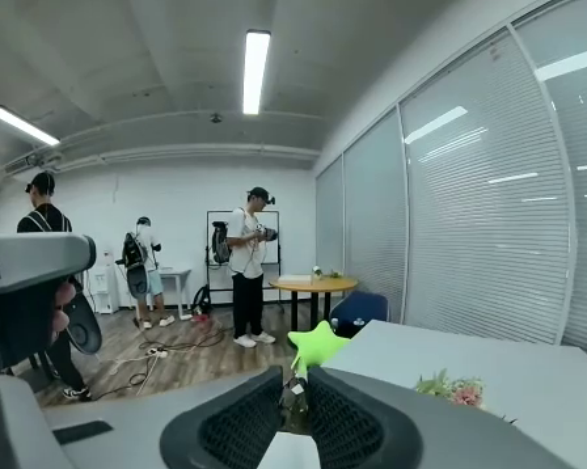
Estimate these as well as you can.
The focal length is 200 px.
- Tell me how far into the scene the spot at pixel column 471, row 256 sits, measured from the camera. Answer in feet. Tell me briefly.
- Estimated at 3.0 feet.
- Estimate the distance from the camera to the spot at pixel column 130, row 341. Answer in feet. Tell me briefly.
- Estimated at 5.9 feet.
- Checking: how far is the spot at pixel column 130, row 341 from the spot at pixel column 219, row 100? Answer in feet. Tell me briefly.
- Approximately 12.8 feet.
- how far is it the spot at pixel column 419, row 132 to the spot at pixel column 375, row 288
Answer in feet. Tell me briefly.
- Best guess: 4.6 feet.
